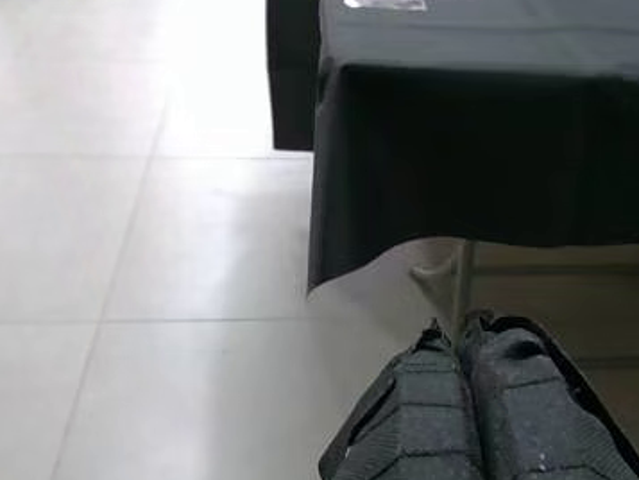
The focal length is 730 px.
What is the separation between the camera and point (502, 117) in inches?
16.36

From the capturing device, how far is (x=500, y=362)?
0.265 feet

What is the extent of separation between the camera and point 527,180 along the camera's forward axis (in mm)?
431

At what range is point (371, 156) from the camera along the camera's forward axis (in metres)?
0.416

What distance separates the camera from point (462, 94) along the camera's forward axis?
16.10 inches

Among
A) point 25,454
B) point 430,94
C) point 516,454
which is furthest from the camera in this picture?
point 25,454

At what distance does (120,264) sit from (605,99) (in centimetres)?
106.1

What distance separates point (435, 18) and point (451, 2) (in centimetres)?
3.8

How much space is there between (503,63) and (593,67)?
0.187 ft

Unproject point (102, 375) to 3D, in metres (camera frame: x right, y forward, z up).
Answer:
(-0.325, 1.126, -0.205)

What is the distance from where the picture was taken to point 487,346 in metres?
0.085

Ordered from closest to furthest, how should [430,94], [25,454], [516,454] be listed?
[516,454], [430,94], [25,454]

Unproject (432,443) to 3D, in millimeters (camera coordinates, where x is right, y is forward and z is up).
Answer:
(11, 68, -19)

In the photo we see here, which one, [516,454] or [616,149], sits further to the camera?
[616,149]

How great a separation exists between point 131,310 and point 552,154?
0.946 metres

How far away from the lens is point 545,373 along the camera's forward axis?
0.078 meters

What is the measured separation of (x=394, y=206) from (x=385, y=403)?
0.356 m

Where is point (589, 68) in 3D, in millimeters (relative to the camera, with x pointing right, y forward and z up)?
(159, 416, 101)

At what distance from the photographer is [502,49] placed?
16.89 inches

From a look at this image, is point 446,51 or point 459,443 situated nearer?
point 459,443

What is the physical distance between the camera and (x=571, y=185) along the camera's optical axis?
1.424 feet

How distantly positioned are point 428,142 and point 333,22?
3.97 inches
